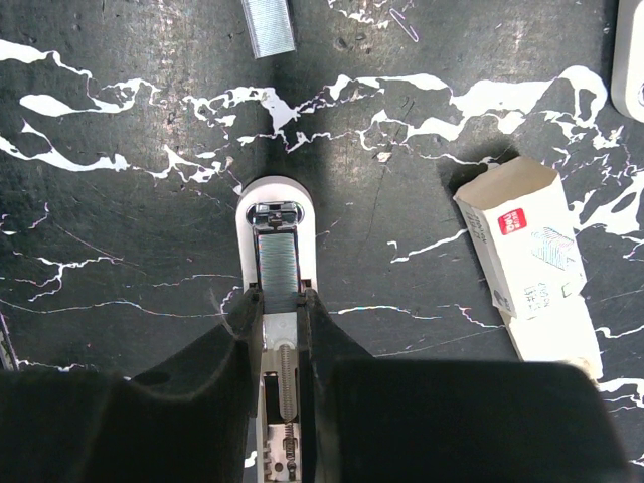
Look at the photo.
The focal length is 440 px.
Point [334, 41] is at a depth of 13.2 centimetres.
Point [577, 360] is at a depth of 18.8 centimetres.
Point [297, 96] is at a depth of 13.9 centimetres.
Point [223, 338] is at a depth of 9.5 centimetres.
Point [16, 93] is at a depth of 13.1 centimetres.
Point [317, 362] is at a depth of 8.2 centimetres.
